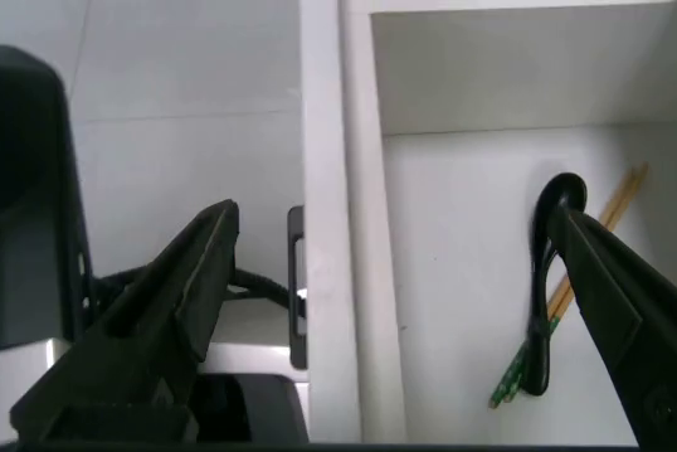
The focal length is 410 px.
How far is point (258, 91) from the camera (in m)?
0.76
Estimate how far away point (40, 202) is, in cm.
26.6
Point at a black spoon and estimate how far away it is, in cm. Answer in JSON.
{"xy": [561, 194], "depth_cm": 30.9}
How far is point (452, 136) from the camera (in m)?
0.37
